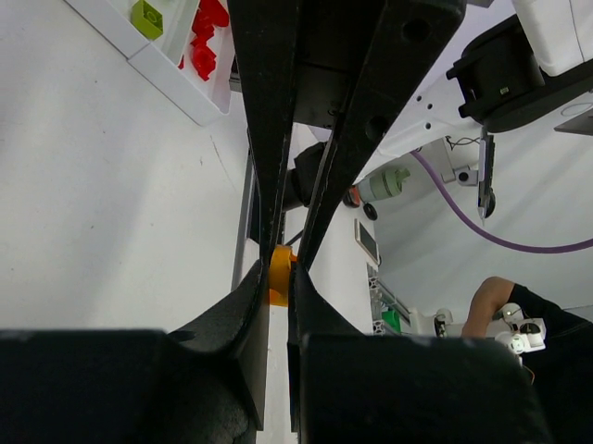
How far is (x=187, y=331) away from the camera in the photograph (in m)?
0.08

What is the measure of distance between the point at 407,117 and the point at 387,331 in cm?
64.4

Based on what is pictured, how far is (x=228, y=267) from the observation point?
0.48 meters

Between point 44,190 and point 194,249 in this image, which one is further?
point 194,249

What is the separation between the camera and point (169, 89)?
45.9 cm

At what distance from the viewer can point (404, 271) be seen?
1680 mm

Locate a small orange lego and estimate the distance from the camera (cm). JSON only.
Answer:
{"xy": [279, 266], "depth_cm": 13.4}

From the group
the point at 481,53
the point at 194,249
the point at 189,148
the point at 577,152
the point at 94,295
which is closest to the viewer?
the point at 94,295

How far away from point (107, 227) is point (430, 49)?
33.1cm

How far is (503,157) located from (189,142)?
1.00 m

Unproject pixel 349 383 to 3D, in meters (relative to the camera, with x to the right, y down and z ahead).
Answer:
(0.005, 0.014, 0.032)

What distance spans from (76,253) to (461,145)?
0.88 meters

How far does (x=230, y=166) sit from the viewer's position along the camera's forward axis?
0.55 meters

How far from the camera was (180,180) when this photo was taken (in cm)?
44.8

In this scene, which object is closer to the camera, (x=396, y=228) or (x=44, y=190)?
(x=44, y=190)

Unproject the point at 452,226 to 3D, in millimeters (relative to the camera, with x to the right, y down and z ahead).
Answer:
(615, 7, 1413)

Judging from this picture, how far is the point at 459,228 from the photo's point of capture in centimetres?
142.1

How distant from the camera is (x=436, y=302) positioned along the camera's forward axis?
1.89 metres
